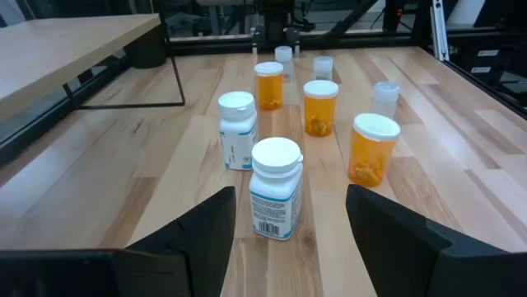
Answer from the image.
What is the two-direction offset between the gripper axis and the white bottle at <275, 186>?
Left 3 mm, down 42 mm.
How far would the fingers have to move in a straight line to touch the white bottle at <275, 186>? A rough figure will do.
100 mm.
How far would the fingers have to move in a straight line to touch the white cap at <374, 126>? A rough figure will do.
183 mm.
